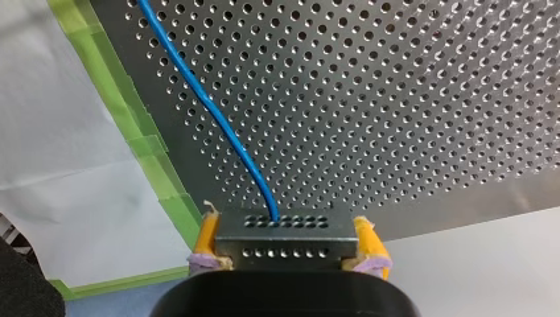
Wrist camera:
Prompt: Which sits further from the lens, the point at (173,243) or the point at (402,111)?
Response: The point at (173,243)

Prompt: Can you tell if the point at (147,101) is more than 0.71 m away from the camera? (Y/N)
Response: N

Prompt: Length of the straight line joining the point at (336,152) and the point at (402,111)? Use meters.
Response: 0.085 m

Prompt: Who is nearer to the camera, the point at (336,152) or the point at (136,293)?
Response: The point at (336,152)

